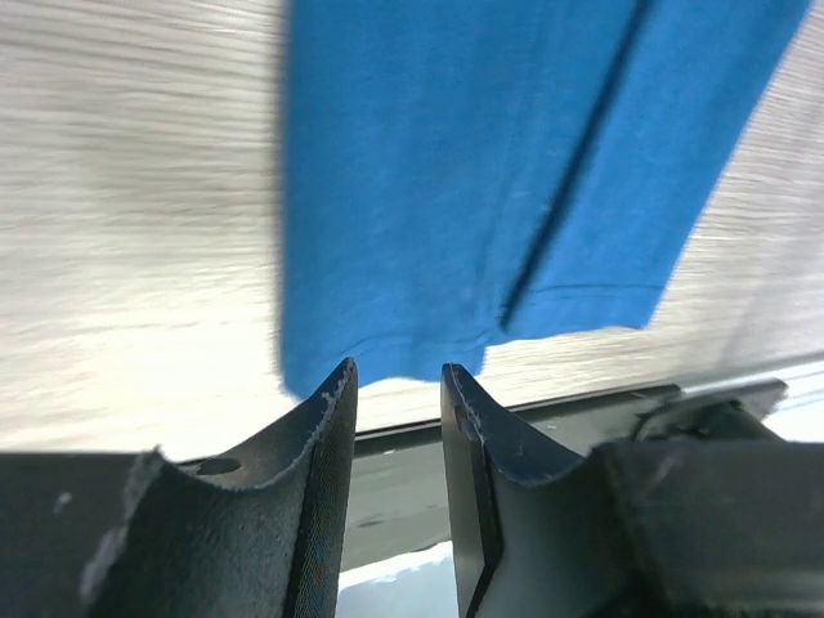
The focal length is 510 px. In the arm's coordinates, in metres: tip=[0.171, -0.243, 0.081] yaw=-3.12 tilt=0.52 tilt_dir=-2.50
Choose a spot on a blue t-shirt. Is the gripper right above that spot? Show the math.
Blue t-shirt: at (505, 164)
Spot straight below the gripper: (329, 271)
Offset right in the image ≈ 0.076 m
Offset up in the image ≈ 0.034 m
Image right, in the arm's axes = (cos(yaw), sin(yaw)) = (cos(-3.12), sin(-3.12)) = (-1.000, -0.022)
Image up, in the arm's axes = (-sin(yaw), cos(yaw)) = (0.022, -1.000)
Move = offset right · image right + offset up · image up = 0.076 · (-1.000, -0.022) + 0.034 · (0.022, -1.000) = (-0.075, -0.036) m
Target = tip + move = (0.171, -0.243) + (-0.075, -0.036) = (0.096, -0.279) m
Length of the move = √((-0.075)² + (-0.036)²) = 0.083 m
Lined up (within 0.02 m)? 0.083 ≥ 0.02, so no
